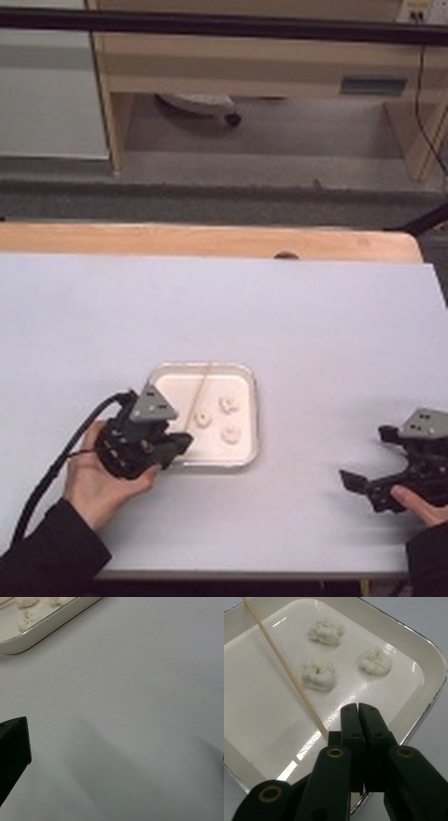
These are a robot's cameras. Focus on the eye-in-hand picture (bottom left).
depth from camera for the tray at pixel <32, 636>
[inches] Leave out the unit.

6.8

depth from camera for the point at <24, 607>
[inches] Leave out the unit.

8.7

depth from camera for the point at <85, 790>
[inches] Leave out the unit.

4.1

depth from camera for the point at <26, 799>
[inches] Leave out the unit.

4.2

depth from camera for the point at <70, 690>
[inches] Leave out the unit.

5.8

